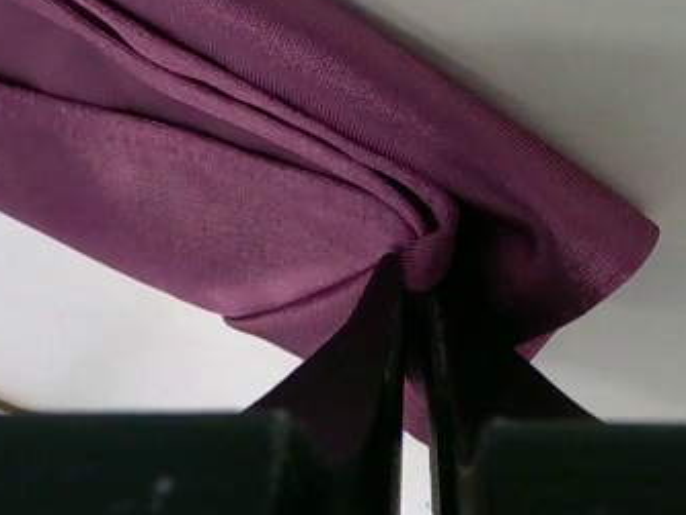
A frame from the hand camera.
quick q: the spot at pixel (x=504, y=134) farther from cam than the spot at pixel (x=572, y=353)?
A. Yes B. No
B.
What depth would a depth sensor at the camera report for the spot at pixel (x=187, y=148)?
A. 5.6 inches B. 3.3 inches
A.
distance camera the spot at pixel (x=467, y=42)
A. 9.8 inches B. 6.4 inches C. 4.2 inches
C.
